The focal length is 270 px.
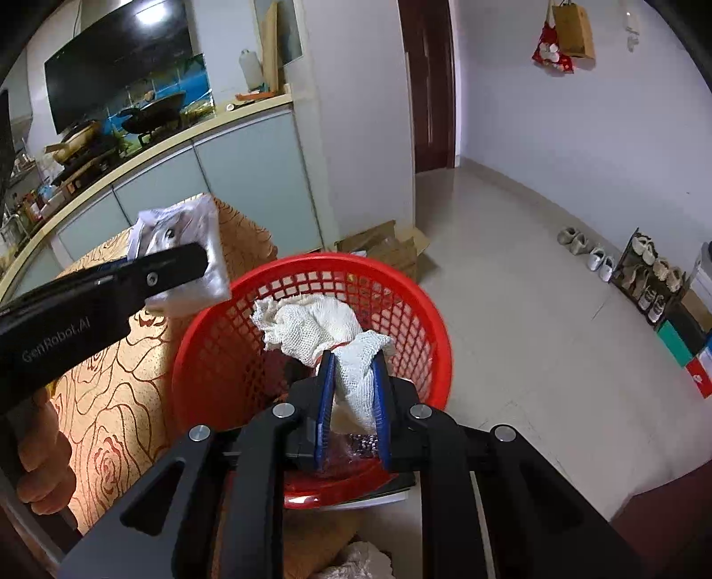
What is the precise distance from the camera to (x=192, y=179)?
0.817 meters

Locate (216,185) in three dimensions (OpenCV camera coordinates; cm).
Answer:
(-51.6, -40.1, 87.8)

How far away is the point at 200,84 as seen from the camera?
36.73 inches

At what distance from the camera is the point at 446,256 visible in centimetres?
124.1

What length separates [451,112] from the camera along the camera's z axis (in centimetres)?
166.7

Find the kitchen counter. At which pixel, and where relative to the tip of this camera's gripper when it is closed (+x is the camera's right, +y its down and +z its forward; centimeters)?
(200, 131), offset (-53.6, -59.9, 59.5)

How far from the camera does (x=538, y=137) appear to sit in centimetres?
121.7

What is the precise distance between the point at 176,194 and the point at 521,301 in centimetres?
143.3

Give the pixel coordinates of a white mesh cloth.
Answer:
(312, 330)

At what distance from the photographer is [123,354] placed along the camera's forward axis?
0.184m

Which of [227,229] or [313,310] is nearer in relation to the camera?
[313,310]

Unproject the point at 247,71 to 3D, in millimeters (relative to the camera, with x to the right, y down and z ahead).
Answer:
(-541, -1123, 972)

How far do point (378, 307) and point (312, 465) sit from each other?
0.193 metres

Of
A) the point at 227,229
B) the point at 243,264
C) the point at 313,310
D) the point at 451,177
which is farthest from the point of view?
the point at 451,177

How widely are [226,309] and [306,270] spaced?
83 mm

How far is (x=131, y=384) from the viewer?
0.531 ft

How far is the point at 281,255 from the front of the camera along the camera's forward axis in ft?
4.004

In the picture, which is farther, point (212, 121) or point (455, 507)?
point (212, 121)

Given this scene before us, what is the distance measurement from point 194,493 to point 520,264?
140.2 centimetres
